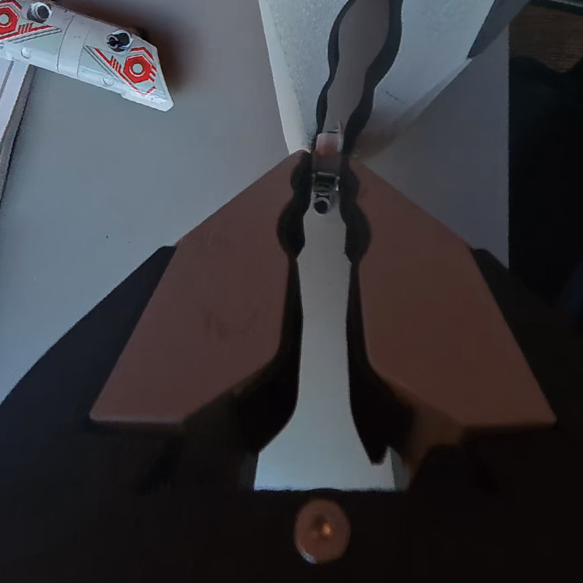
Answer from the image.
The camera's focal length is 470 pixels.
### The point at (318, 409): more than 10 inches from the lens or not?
No.

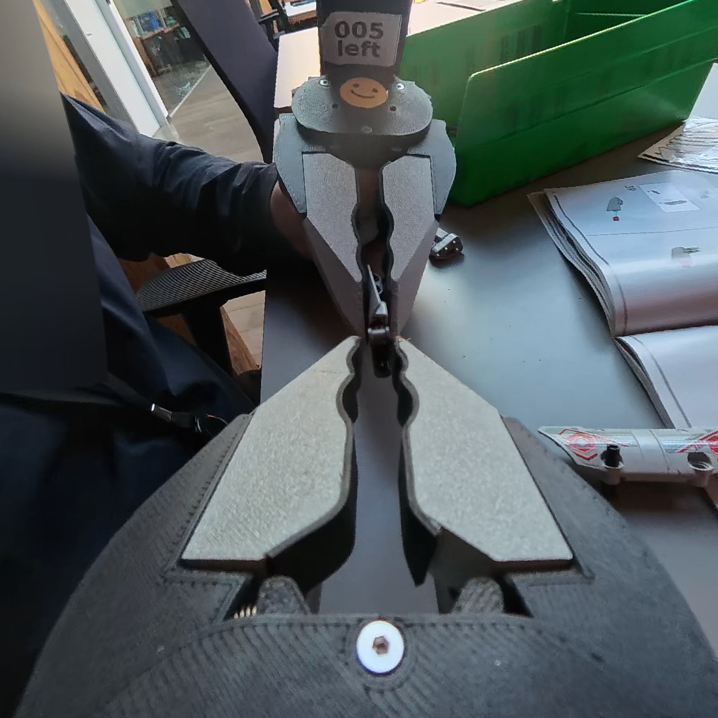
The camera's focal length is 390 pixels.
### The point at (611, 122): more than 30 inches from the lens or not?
No.

